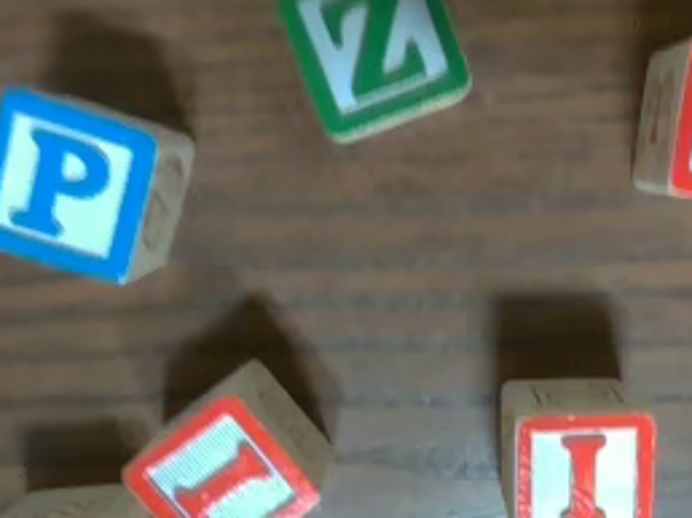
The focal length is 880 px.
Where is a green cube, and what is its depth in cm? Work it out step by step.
Pixel: (384, 68)
Endpoints: (301, 66), (446, 16)
Size in the image = √((446 - 301)² + (66 - 16)²) = 153 px
True size ≈ 2.9 cm
Depth = focal length · true size / size in the image = 880 · 2.9 / 153 = 16.7 cm
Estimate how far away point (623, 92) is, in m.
0.197
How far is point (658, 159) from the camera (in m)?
0.180
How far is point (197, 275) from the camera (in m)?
0.200
